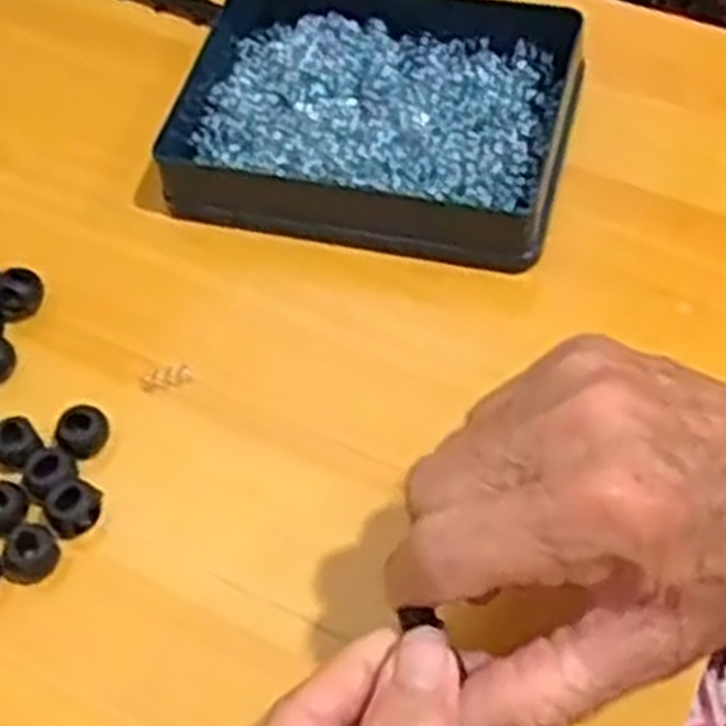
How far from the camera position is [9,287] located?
41.7 cm

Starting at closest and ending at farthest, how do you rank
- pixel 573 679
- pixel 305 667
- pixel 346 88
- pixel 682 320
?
pixel 573 679 < pixel 305 667 < pixel 682 320 < pixel 346 88

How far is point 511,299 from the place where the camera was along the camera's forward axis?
1.344 feet

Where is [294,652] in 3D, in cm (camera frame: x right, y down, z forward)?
(-2.0, 8.7, 34.8)

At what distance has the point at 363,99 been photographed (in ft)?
1.44

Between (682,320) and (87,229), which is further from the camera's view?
(87,229)

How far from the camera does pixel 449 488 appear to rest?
283 millimetres

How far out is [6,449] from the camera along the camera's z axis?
387 millimetres

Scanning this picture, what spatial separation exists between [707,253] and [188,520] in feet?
0.68

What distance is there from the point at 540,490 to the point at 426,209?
16.0 cm

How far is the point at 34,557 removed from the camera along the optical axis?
1.205ft

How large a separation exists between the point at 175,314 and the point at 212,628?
0.12 metres

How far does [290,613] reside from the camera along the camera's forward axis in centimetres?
35.5

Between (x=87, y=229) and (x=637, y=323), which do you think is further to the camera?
(x=87, y=229)

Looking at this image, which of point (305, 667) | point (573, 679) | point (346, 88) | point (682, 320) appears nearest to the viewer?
point (573, 679)

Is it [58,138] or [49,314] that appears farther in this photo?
[58,138]

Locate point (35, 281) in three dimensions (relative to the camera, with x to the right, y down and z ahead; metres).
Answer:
(-0.120, -0.030, 0.421)

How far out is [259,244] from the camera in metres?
0.43

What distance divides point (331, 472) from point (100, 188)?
162mm

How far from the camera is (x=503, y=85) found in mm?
446

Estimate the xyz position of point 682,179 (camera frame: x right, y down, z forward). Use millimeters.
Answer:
(121, -70, 428)

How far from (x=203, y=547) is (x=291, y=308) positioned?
0.316ft

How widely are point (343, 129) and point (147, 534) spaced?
0.542ft
